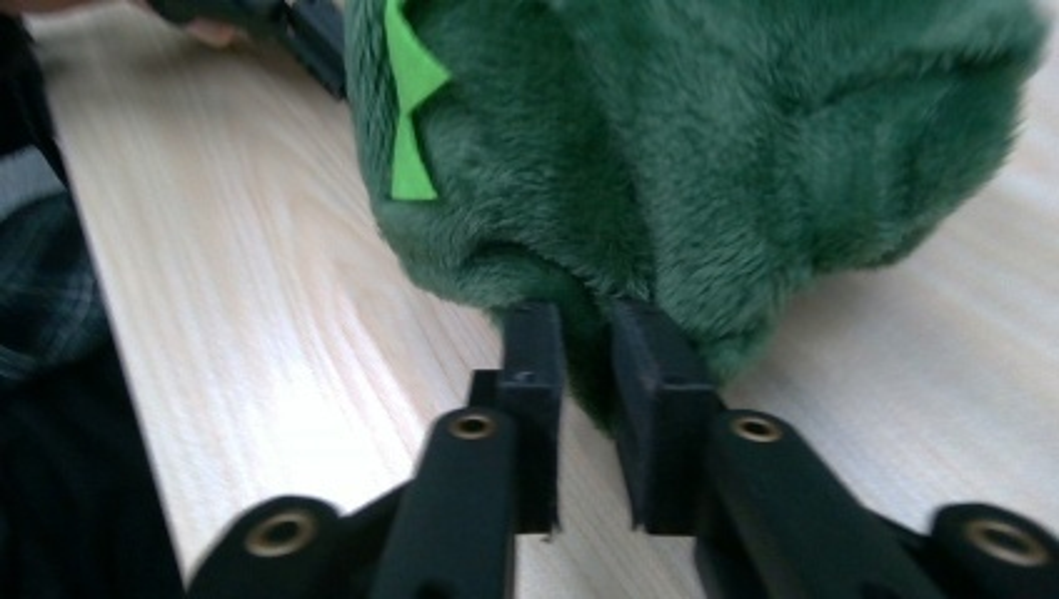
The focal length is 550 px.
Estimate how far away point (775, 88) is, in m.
0.096
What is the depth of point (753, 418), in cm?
7.0
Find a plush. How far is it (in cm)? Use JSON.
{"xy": [700, 138], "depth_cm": 9.4}
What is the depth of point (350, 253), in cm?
17.3
